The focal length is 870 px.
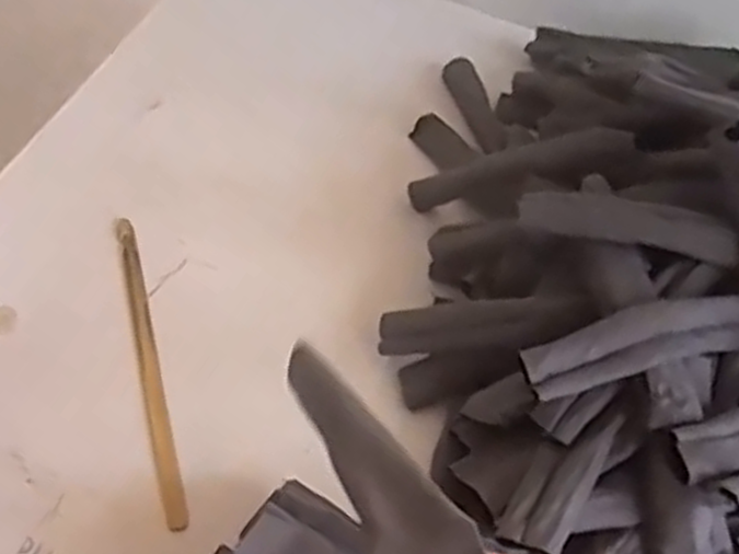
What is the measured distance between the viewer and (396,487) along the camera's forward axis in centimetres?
35.4

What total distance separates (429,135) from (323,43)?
6.43 inches

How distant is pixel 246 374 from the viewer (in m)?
0.65

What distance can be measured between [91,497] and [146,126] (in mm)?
356

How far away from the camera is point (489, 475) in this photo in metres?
0.56

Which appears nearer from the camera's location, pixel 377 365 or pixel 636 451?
pixel 636 451

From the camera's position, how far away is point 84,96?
77.8 cm

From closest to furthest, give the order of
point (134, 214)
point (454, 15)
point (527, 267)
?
point (527, 267) < point (134, 214) < point (454, 15)

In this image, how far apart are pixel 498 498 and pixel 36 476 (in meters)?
0.30

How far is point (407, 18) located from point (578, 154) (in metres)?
0.33

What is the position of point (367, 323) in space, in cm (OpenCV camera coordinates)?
(-0.3, 3.7, 68.4)

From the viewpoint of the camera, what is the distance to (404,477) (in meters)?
0.35

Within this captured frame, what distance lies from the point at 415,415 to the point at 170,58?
426 millimetres

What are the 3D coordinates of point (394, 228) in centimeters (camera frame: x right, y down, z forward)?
(1.9, -4.1, 75.4)

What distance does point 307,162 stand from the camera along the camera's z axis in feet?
2.60

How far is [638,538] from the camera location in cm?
55.8

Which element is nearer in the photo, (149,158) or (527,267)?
(527,267)

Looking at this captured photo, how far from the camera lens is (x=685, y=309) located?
573 millimetres

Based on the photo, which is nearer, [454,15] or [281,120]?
[281,120]

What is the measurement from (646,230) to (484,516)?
215 millimetres

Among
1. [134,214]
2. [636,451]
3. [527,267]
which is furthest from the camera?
[134,214]

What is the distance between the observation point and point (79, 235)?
0.68 metres

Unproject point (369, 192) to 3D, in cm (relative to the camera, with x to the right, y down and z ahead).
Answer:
(-0.2, -7.4, 77.9)
